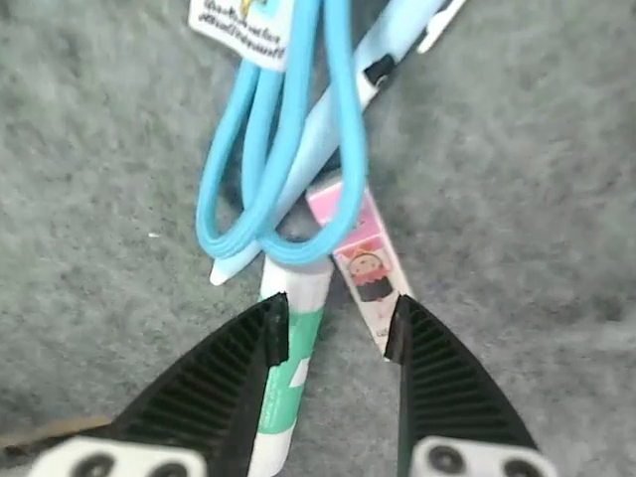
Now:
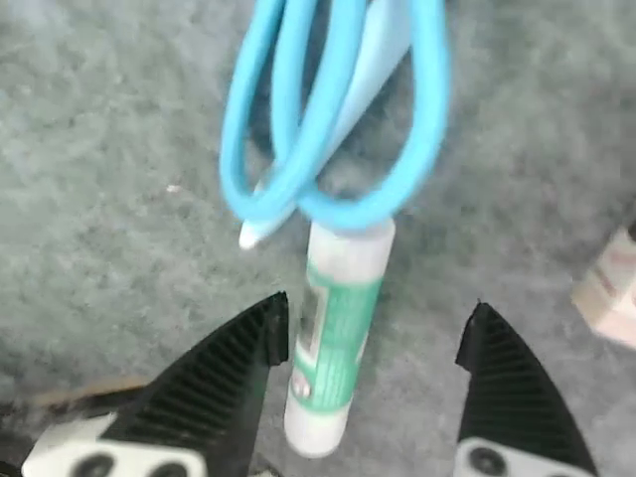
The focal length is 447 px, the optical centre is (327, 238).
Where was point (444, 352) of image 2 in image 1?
[386, 379]
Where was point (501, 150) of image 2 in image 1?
[420, 209]
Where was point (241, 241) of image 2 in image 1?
[212, 280]
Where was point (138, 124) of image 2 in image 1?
[128, 181]
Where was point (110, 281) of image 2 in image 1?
[85, 318]
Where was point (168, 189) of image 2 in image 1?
[149, 235]
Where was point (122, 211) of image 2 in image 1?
[105, 254]
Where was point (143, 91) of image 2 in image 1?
[135, 155]
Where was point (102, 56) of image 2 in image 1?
[103, 126]
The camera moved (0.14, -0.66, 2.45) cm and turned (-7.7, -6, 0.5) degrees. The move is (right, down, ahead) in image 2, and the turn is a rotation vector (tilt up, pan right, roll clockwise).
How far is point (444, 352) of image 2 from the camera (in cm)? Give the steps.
Match in image 1: (386, 379)
Lens distortion: small
With the camera's turn undone = (386, 379) rotated by (7.7, 6, -0.5) degrees = (433, 317)
Disparity in y = 317 - 352 = -35 px
Pixels from centre = 317 - 238 = 79 px
Depth = (focal length × move down - pixels from centre × move ahead) / disparity = (447 × (-0.66) - 79 × 2.45) / (-35) = (-295.02 - 193.55) / (-35) = -488.57 / (-35) = 14.0 cm
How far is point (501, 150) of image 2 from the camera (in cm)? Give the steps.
Match in image 1: (420, 209)
Lens distortion: small
With the camera's turn undone = (420, 209) rotated by (7.7, 6, -0.5) degrees = (472, 145)
Disparity in x = 472 - 501 = -29 px
Pixels from centre = 472 - 327 = 145 px
Depth = (focal length × move right - pixels from centre × move ahead) / disparity = (447 × 0.14 - 145 × 2.45) / (-29) = (62.58 - 355.25) / (-29) = -292.67 / (-29) = 10.1 cm
